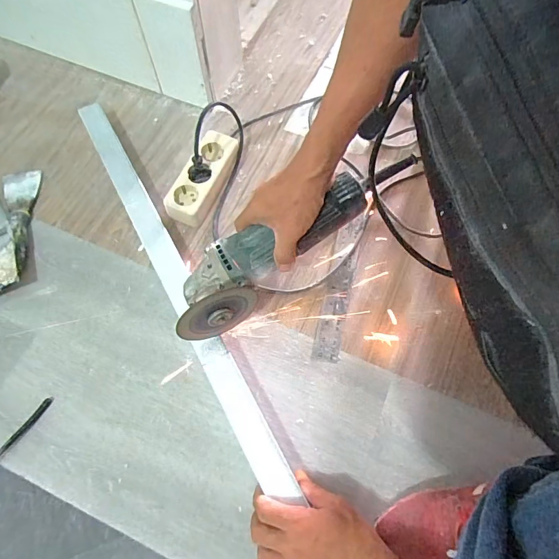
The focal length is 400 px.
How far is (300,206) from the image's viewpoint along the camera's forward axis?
41.2cm

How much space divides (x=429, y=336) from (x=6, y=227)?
621 mm

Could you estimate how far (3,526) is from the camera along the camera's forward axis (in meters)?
0.449

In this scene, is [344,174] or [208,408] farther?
[208,408]

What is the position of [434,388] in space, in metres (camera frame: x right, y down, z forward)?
(0.203, 0.142, 0.518)

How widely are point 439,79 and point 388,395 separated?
41.8 centimetres

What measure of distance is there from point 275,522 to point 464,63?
0.425 m

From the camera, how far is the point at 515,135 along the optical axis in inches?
6.25

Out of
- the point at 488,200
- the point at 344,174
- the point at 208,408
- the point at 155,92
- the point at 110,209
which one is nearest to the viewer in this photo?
the point at 488,200

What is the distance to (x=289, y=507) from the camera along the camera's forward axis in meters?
0.416

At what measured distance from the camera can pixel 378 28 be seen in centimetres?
31.9

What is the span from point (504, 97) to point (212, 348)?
410mm

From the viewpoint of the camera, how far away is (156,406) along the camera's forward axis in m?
0.504

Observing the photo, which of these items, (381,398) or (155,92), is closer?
(381,398)

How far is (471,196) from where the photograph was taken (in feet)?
0.565

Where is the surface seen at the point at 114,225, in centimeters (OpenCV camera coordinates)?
(-25.2, -8.3, 60.3)

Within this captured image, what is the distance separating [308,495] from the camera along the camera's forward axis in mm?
437

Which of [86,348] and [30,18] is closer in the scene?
[86,348]

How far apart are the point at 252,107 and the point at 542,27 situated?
0.592 metres

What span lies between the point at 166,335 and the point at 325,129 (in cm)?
33.6

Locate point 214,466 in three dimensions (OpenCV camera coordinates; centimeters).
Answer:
(-7.9, 22.7, 47.8)

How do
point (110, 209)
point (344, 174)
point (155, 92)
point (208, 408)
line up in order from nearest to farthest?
point (344, 174) < point (208, 408) < point (110, 209) < point (155, 92)

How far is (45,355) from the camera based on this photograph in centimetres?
52.3
